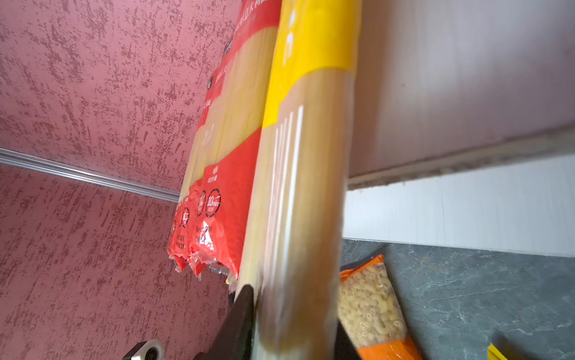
Question: Tell me the distance from the viewpoint to the surface at (121, 328).
Answer: Close to 0.692 m.

Question: Work out how far the surface at (160, 179) is from the camera's viewpoint.
Answer: The camera is 0.815 m from the surface at (160, 179).

Question: How far does the surface at (232, 26) lie from the point of view of this shot?
Answer: About 0.353 m from the camera.

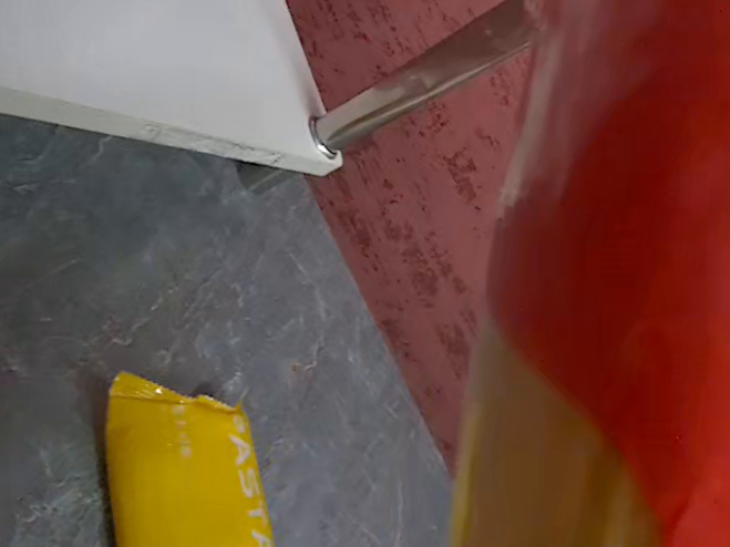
Question: Tell me the distance from the viewpoint to the surface at (308, 151).
Answer: Close to 0.515 m.

Question: Work out how far the surface at (134, 161) is from the camera's viewpoint.
Answer: The camera is 0.472 m from the surface at (134, 161).

Question: How far does the surface at (677, 482) lie from the point of view of this shot?
Answer: About 0.063 m from the camera.

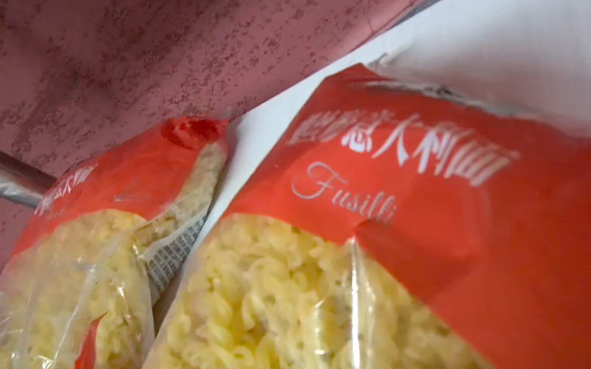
Question: Tell me the distance from the viewpoint to the surface at (46, 141).
Answer: Close to 0.446 m.

Question: Work out how far the surface at (178, 41) is from the camera's viewpoint.
Answer: The camera is 0.381 m from the surface at (178, 41).

Question: How far does the surface at (50, 184) lie from the point of view of this shot?
Answer: About 0.367 m from the camera.

